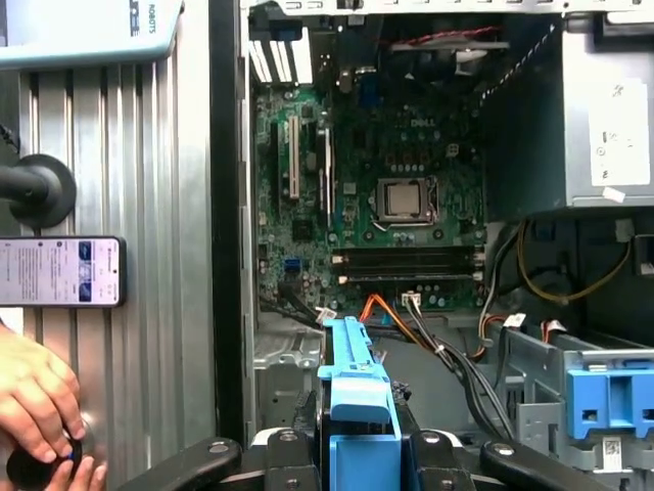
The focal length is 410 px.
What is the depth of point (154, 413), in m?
0.452
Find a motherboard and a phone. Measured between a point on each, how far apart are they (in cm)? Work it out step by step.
Motherboard: pixel (371, 183), depth ≈ 43.7 cm
Phone: pixel (46, 271), depth ≈ 44.2 cm
Gap across the image ≈ 37.0 cm
Depth gap = 44.2 − 43.7 = 0.5 cm
Distance = √(gap across the image² + depth gap²) = √(37.0² + 0.5²) = 37.0 cm
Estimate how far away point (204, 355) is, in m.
0.451
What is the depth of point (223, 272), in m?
0.279
